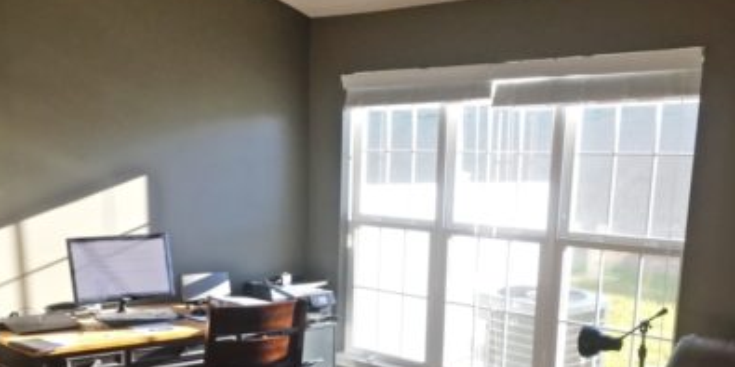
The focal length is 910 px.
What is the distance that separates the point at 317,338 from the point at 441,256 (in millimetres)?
757

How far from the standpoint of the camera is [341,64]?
15.7 feet

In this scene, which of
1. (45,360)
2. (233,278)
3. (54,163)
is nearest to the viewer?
(45,360)

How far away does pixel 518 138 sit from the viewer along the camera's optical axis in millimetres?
4041

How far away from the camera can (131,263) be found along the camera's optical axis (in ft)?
12.8

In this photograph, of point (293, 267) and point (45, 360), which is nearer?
point (45, 360)

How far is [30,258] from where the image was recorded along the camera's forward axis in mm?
3809

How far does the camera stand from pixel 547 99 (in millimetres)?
3855

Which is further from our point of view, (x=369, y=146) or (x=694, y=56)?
(x=369, y=146)

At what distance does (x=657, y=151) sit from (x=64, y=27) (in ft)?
8.17

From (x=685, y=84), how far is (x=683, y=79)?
0.9 inches

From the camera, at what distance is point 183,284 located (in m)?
4.34

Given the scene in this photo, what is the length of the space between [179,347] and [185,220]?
3.04 ft

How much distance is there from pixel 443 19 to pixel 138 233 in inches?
68.0

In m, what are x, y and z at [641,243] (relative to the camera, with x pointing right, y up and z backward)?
(1.07, -0.24, -3.61)

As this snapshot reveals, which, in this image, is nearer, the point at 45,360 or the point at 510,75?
the point at 45,360

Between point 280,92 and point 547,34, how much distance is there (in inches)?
59.7

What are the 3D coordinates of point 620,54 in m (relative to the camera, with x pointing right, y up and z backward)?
(0.98, 0.49, -3.63)

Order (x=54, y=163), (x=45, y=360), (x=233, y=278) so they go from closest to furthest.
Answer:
(x=45, y=360)
(x=54, y=163)
(x=233, y=278)

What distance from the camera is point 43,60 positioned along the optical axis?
383cm

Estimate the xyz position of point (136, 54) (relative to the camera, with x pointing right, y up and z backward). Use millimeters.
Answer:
(-1053, 579, -4172)

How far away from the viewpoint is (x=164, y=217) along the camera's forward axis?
430 cm

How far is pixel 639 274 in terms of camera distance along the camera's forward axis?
362cm
